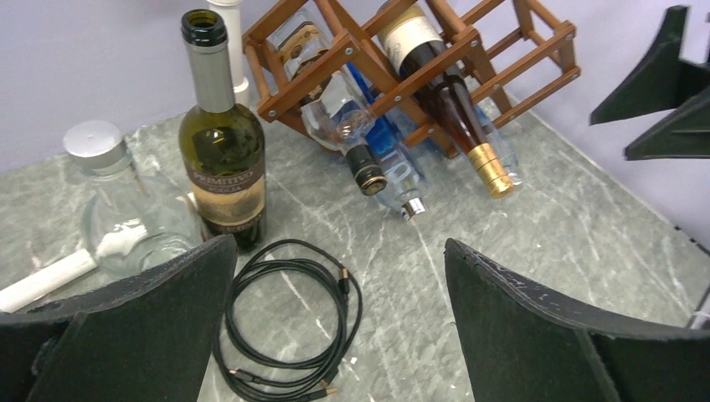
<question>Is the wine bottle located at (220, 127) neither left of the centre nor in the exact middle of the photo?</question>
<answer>no</answer>
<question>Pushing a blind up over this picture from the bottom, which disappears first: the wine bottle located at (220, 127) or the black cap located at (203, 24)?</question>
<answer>the wine bottle</answer>
